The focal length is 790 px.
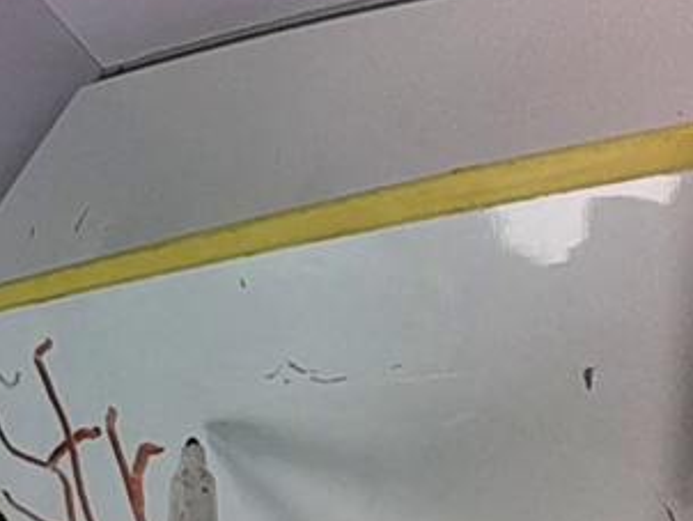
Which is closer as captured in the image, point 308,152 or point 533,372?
point 533,372

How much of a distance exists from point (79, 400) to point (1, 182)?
2.073 ft

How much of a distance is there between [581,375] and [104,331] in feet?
0.305

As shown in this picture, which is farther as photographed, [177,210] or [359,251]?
[177,210]

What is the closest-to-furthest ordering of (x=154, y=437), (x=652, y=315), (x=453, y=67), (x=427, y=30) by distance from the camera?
1. (x=652, y=315)
2. (x=154, y=437)
3. (x=453, y=67)
4. (x=427, y=30)

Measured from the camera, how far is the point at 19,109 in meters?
0.739

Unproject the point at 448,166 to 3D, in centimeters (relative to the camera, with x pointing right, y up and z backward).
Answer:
(5.6, 5.1, -42.7)

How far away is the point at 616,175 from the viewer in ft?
0.353

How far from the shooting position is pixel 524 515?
5.06 inches

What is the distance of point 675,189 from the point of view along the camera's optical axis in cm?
10.5

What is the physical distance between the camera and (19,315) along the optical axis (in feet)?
0.542

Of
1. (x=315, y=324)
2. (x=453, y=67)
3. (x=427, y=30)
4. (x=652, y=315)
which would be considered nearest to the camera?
(x=652, y=315)

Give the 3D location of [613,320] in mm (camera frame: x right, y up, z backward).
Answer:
(40, -8, -114)

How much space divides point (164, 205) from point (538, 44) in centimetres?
27.4

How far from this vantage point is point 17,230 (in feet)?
2.087

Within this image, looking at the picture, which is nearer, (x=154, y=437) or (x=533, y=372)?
(x=533, y=372)

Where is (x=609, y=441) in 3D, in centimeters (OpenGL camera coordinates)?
(4.2, -2.8, -11.9)

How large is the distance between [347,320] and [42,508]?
10.7cm

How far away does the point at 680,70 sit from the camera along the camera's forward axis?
39.5cm

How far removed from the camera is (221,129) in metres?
0.570

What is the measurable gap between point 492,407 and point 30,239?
56.4 cm

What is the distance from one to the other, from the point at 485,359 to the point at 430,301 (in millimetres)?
13

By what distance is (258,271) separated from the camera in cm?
13.5
